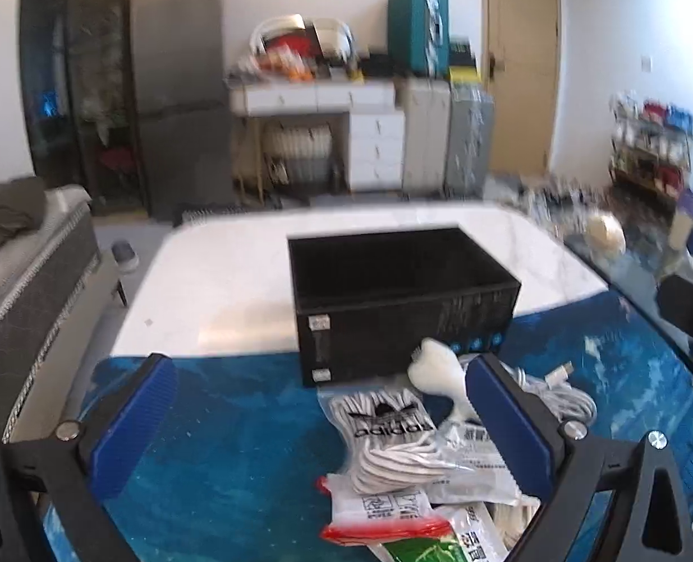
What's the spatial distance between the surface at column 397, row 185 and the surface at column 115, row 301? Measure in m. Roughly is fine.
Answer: approx 1.68 meters
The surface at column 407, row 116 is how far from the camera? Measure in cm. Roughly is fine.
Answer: 181 centimeters from the camera.
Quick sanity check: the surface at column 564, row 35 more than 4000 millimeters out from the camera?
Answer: No.
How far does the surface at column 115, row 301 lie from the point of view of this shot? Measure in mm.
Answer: Estimated at 1164 millimeters.
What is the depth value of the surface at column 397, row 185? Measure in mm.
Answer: About 2061 millimeters from the camera.
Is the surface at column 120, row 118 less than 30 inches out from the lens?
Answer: No.
